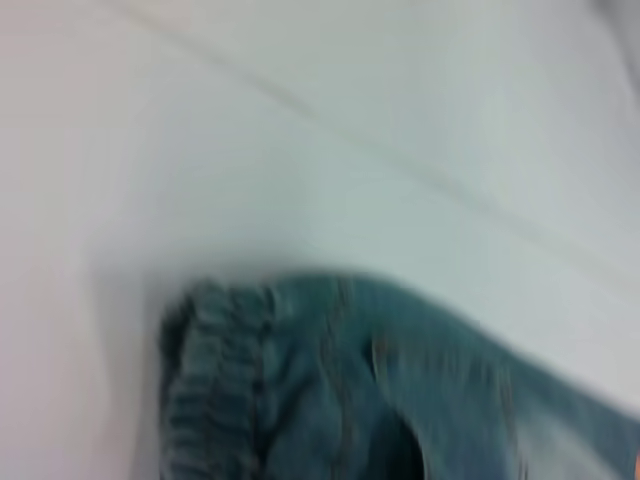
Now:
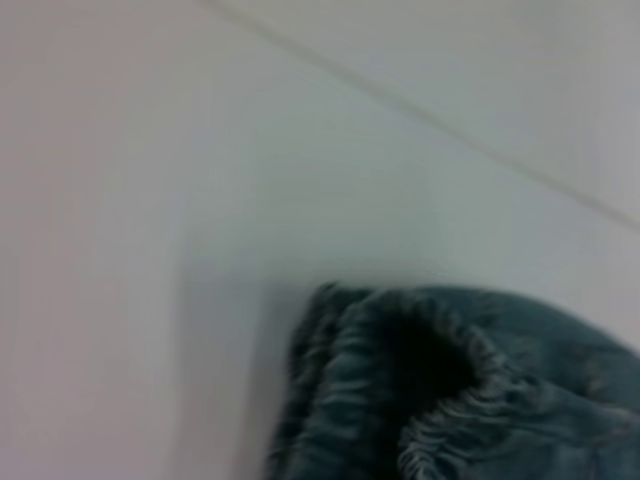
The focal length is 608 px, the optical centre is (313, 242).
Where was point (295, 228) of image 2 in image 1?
[164, 210]
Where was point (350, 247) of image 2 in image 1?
[215, 227]
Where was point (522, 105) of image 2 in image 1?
[380, 96]
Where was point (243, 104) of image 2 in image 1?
[116, 94]
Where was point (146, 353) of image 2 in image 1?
[22, 323]
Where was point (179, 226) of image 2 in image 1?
[53, 209]
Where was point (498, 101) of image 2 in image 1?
[358, 93]
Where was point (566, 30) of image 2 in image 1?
[427, 25]
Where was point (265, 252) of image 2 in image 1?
[135, 232]
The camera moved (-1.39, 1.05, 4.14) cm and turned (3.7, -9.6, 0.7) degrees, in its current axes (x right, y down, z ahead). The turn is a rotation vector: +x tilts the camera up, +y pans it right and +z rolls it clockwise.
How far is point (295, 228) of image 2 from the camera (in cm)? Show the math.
Match in image 1: (164, 210)
Lens distortion: small
Corrected for the turn = (164, 210) rotated by (-3.7, 9.6, -0.7) degrees = (269, 251)
Disparity in x = 269 − 295 = -26 px
Pixels from centre = 269 − 313 = -44 px
Depth = (focal length × move right − pixels from centre × move ahead) ÷ disparity = (608 × (-1.39) − (-44) × 4.14) ÷ (-26) = (-845.12 − (-182.16)) ÷ (-26) = -662.96 ÷ (-26) = 25.5 cm
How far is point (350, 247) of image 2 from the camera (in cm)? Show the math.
Match in image 1: (215, 227)
Lens distortion: small
Corrected for the turn = (215, 227) rotated by (-3.7, 9.6, -0.7) degrees = (318, 267)
Disparity in x = 318 − 350 = -32 px
Pixels from centre = 318 − 313 = 5 px
Depth = (focal length × move right − pixels from centre × move ahead) ÷ disparity = (608 × (-1.39) − 5 × 4.14) ÷ (-32) = (-845.12 − 20.7) ÷ (-32) = -865.82 ÷ (-32) = 27.1 cm
